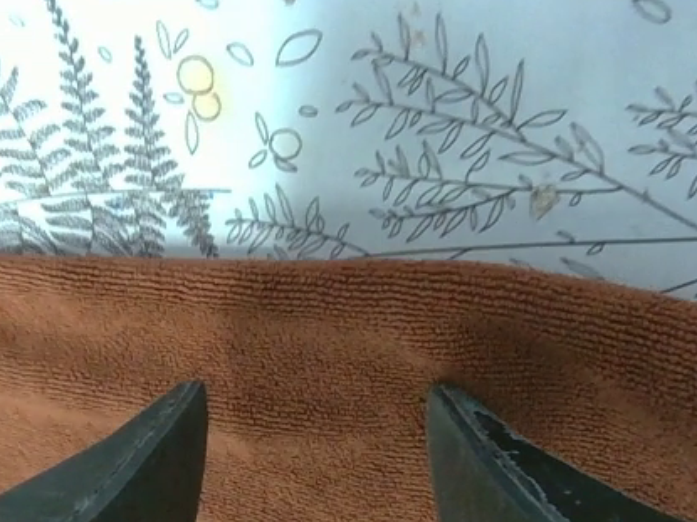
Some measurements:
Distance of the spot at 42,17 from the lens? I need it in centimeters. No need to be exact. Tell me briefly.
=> The distance between the lens and the spot at 42,17 is 16 cm.
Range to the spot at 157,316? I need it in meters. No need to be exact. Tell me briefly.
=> The camera sees the spot at 157,316 at a depth of 0.17 m.
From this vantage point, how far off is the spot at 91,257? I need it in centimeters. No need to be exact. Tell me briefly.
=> The camera sees the spot at 91,257 at a depth of 18 cm.
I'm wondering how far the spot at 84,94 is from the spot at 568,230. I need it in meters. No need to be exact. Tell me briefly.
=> The estimated distance from the spot at 84,94 to the spot at 568,230 is 0.11 m.
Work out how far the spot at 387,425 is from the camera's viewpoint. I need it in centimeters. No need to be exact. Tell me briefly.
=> The spot at 387,425 is at a depth of 16 cm.
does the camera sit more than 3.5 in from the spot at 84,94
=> Yes
